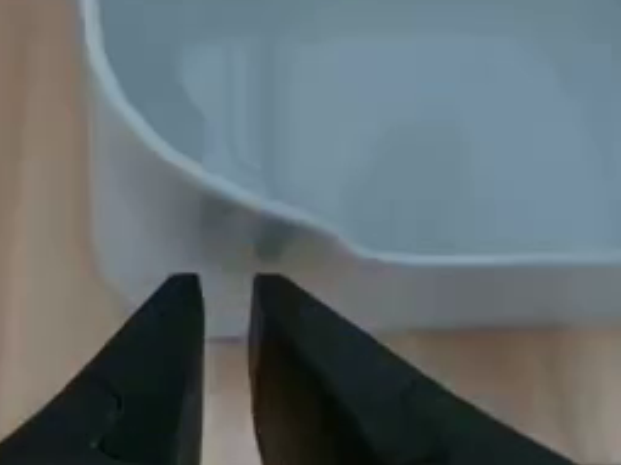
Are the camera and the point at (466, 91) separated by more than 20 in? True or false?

false

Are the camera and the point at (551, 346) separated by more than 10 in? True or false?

false

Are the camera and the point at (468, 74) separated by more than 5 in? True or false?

true

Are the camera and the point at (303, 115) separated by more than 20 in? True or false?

false

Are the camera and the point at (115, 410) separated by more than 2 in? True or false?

true

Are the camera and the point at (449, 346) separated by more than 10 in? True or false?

false

